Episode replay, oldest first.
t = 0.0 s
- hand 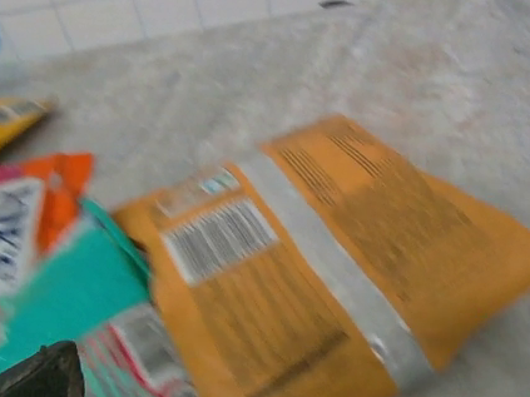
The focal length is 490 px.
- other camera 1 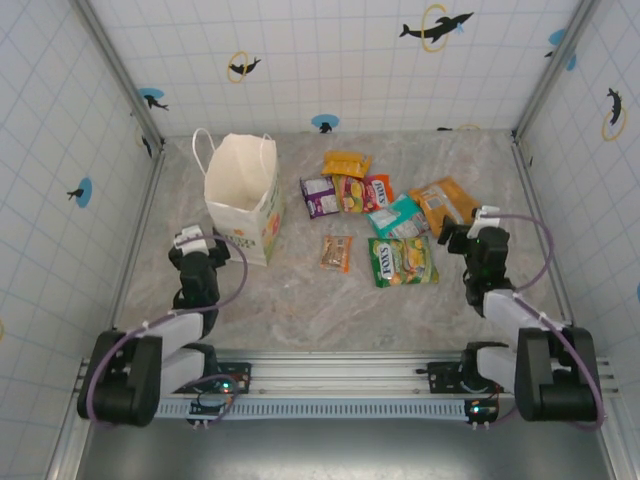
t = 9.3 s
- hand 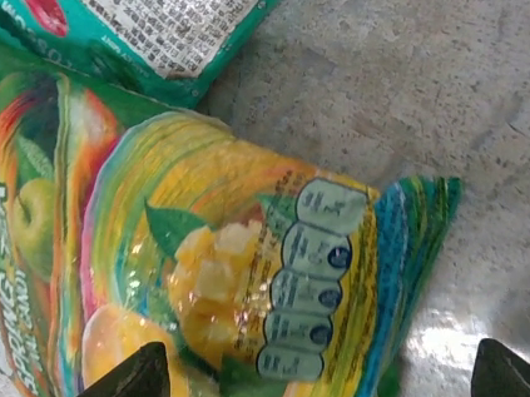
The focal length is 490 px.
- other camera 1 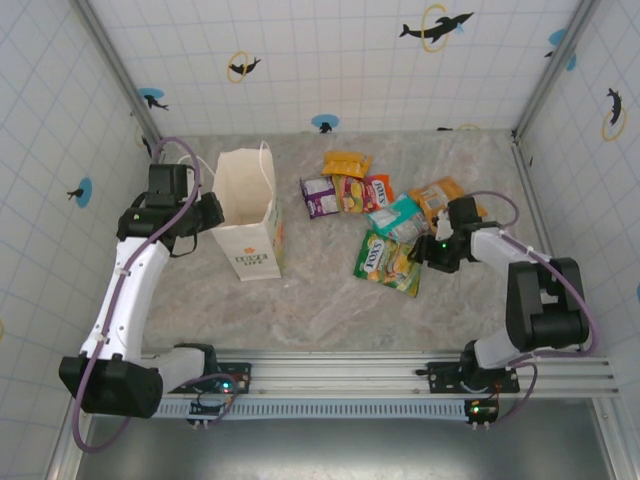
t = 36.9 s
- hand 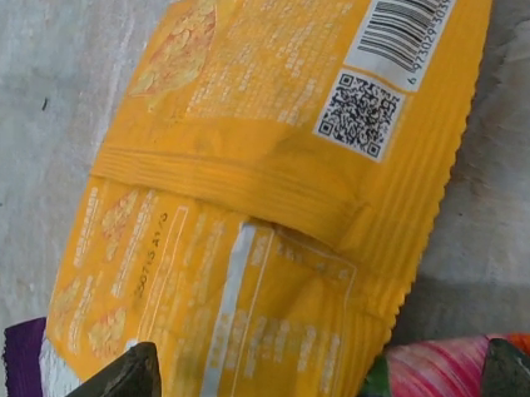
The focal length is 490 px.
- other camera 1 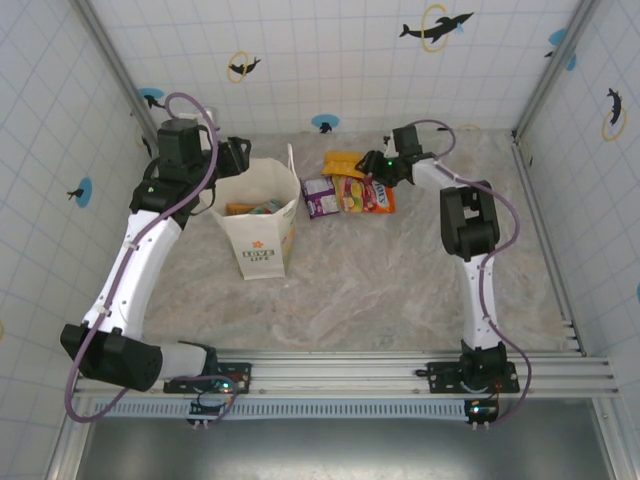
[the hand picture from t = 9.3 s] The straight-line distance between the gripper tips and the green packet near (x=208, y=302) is 2.7 centimeters.
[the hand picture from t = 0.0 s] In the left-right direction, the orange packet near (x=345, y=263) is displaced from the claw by 1.1 centimeters to the right.
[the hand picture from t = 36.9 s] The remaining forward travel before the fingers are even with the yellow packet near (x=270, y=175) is 2.1 centimeters.
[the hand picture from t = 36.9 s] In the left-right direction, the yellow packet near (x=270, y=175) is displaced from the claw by 1.1 centimeters to the left.
